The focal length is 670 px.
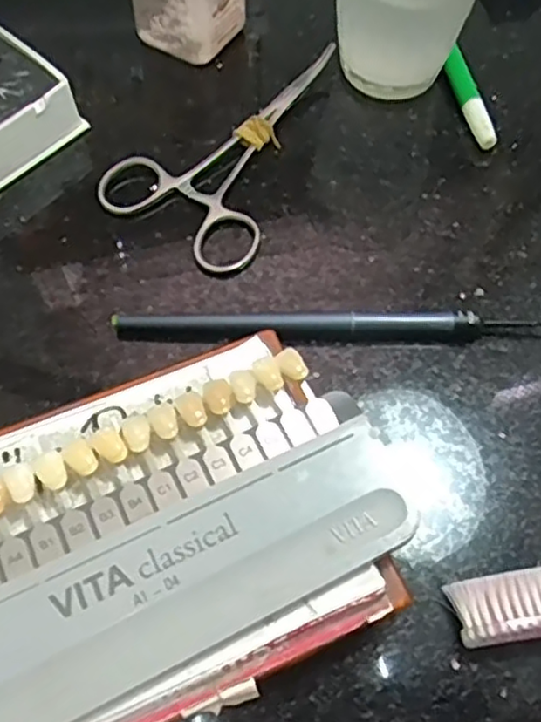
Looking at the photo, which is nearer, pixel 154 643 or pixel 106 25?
pixel 154 643

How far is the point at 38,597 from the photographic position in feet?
0.561

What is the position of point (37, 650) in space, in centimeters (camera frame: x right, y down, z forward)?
(-5.7, 7.1, 16.6)

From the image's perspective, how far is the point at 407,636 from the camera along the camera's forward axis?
19.4 cm

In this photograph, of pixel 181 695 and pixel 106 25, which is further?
pixel 106 25

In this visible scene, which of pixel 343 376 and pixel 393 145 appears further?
pixel 393 145

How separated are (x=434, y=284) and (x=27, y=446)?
0.154 meters

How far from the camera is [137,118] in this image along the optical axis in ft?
0.959

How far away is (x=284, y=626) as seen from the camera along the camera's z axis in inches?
6.90

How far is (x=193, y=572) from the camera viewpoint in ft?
0.576

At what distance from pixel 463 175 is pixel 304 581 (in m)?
0.185

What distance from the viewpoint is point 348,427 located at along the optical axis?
195 millimetres

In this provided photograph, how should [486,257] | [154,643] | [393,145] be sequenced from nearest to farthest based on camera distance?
[154,643] < [486,257] < [393,145]

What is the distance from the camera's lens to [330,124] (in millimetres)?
291

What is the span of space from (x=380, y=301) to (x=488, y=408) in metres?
0.055

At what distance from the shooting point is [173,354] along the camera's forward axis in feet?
0.778

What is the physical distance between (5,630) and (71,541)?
2.6cm

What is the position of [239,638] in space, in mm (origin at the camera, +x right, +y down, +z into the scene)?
(-8, 72, 173)

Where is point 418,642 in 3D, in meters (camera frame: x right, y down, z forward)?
(0.043, 0.082, 0.193)

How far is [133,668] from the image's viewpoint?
0.166 metres

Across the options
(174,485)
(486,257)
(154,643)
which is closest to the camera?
(154,643)

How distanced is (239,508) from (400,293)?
11.0 centimetres

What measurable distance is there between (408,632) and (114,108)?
0.789 ft
